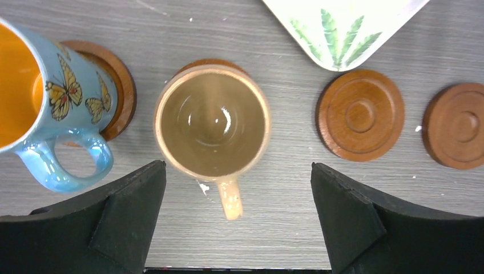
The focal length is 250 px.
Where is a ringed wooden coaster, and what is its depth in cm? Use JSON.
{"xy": [360, 108], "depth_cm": 29.3}
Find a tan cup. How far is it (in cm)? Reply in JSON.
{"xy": [212, 115], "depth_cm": 26.5}
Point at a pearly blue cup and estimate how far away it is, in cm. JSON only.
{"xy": [59, 93], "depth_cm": 15.6}
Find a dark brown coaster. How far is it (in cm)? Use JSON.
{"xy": [96, 53], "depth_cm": 25.0}
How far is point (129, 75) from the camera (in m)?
0.26
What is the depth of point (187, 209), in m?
0.29
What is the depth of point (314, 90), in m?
0.29
